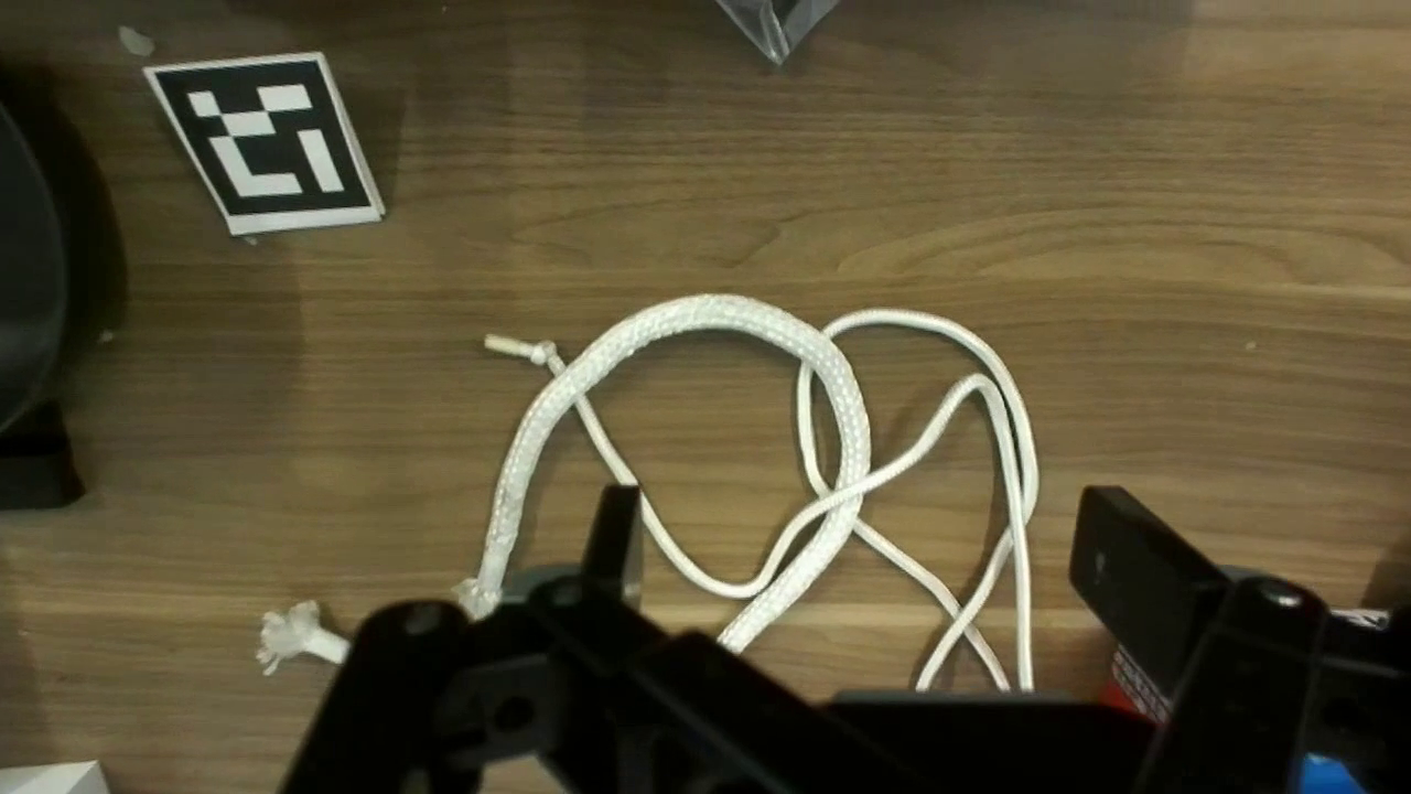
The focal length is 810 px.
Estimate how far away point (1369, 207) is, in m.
0.344
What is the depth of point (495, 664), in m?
0.109
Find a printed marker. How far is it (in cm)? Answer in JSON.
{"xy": [265, 145], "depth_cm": 31.4}
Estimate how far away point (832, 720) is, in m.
0.083
